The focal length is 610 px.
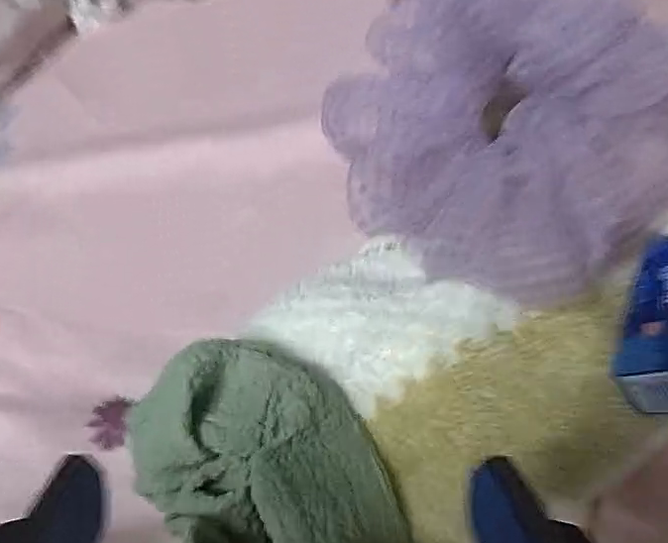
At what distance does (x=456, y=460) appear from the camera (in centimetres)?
15.2

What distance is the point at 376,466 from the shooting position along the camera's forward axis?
0.152 m

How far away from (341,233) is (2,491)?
0.168 m

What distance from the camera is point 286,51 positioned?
32.3cm

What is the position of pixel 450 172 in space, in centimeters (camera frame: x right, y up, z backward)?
(3.2, 2.7, -16.6)

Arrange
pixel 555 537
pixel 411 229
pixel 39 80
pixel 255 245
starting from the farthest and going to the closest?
pixel 39 80 > pixel 255 245 > pixel 411 229 > pixel 555 537

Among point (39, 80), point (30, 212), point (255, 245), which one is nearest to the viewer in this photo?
point (255, 245)

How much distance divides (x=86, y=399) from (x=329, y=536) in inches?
4.90

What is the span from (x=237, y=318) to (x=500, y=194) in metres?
0.109

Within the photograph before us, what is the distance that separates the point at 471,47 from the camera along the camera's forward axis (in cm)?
16.6

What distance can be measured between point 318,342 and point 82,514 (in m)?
0.095

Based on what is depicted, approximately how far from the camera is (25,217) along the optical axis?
12.06 inches

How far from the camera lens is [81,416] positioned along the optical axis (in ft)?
0.704

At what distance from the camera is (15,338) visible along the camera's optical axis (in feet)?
0.825

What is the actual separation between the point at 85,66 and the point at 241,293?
0.270 meters

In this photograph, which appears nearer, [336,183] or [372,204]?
[372,204]

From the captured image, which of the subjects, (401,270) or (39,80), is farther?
(39,80)

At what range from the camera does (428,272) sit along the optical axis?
0.170 meters

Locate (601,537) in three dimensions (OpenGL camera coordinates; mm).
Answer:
(72, -69, -140)

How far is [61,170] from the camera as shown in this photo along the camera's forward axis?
1.055 feet

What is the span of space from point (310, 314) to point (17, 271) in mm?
181

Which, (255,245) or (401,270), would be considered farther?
(255,245)

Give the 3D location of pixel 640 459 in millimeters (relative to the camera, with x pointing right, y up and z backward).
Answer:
(79, -46, -137)
